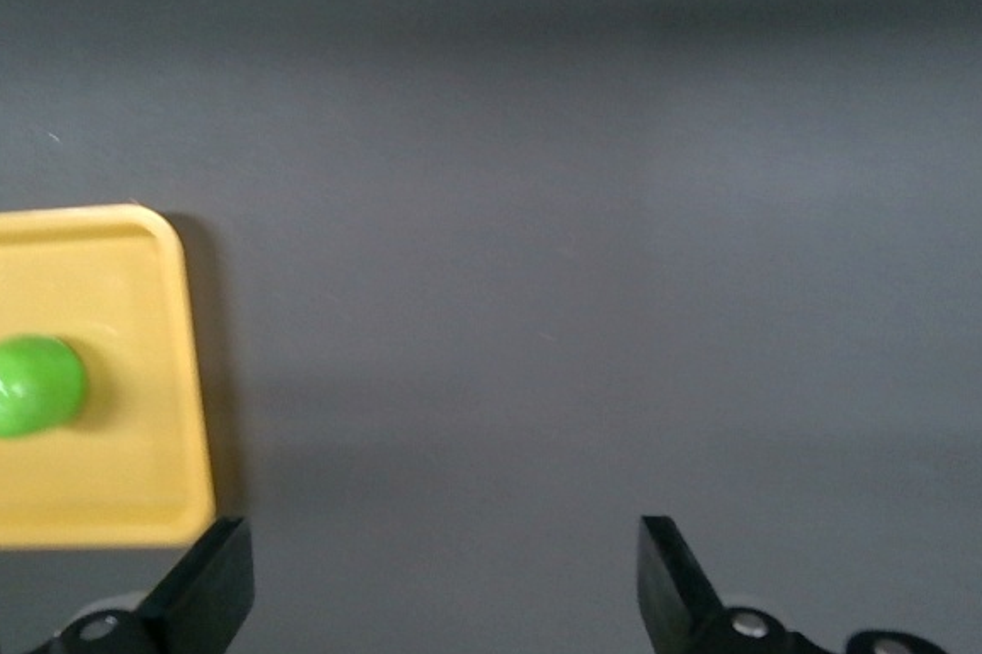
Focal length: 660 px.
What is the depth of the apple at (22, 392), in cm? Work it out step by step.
Physical span ≈ 7.1 cm
Edges: (6, 341), (34, 431)
Span in pixels = √((34 - 6)² + (431 - 341)²) = 94 px
Depth = focal length × physical span / span in pixels = 660 × 7.1 / 94 = 49.9 cm
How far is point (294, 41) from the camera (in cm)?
48.2
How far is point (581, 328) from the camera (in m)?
0.493
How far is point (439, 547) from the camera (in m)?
0.529
